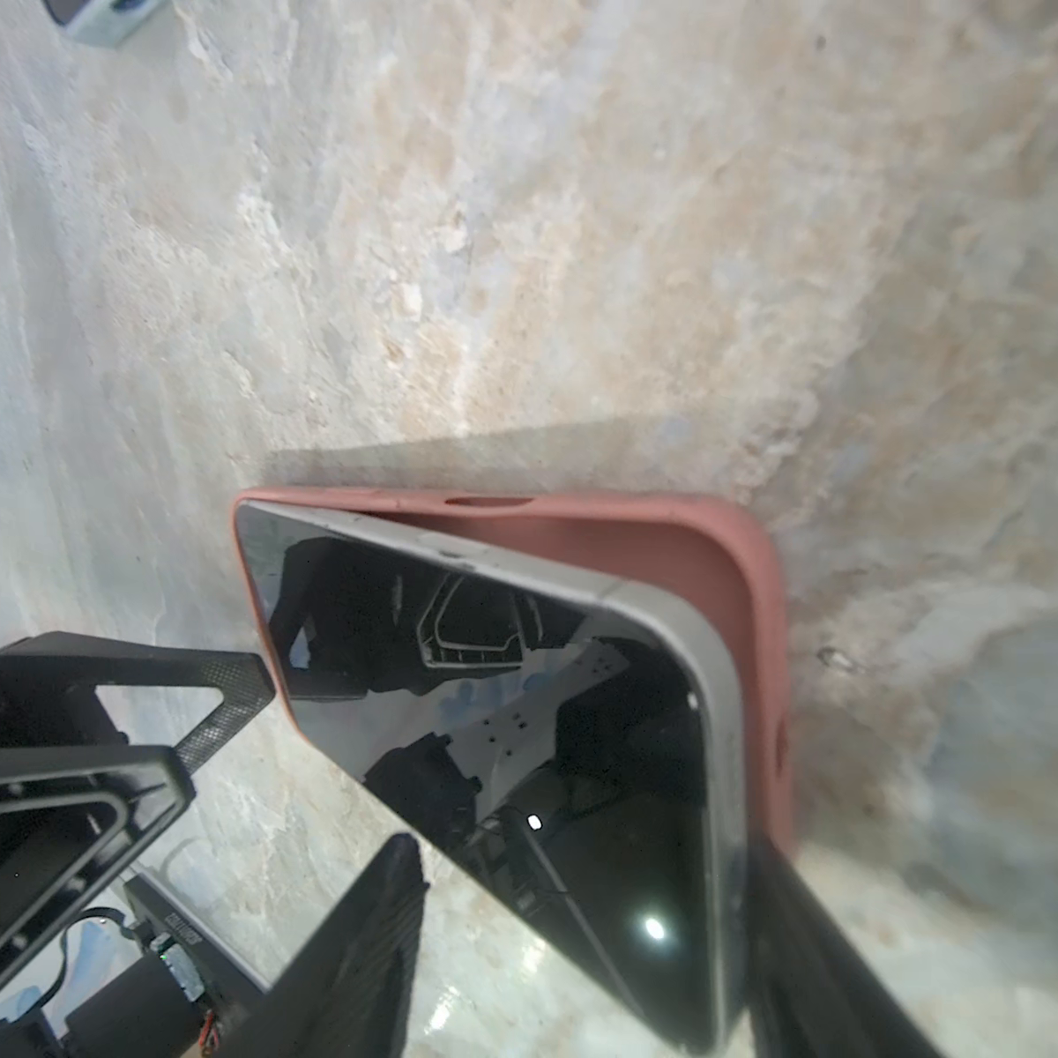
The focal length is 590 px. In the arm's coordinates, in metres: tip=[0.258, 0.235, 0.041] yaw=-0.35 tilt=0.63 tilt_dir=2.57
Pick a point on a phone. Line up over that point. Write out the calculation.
Phone: at (518, 692)
Where the gripper would land: (587, 847)
Gap right in the picture ≈ -0.015 m
Gap up in the picture ≈ 0.021 m
Picture right, in the arm's axes = (cos(yaw), sin(yaw)) = (cos(-0.35), sin(-0.35)) = (0.939, -0.343)
Picture up, in the arm's axes = (-sin(yaw), cos(yaw)) = (0.343, 0.939)
Move = gap right × picture right + gap up × picture up = -0.015 × (0.939, -0.343) + 0.021 × (0.343, 0.939) = (-0.007, 0.025) m
Goal = tip + move = (0.258, 0.235) + (-0.007, 0.025) = (0.251, 0.260) m
Distance to move = √((-0.007)² + 0.025²) = 0.026 m
Lined up before moving (within 0.02 m)? 0.026 ≥ 0.02, so no
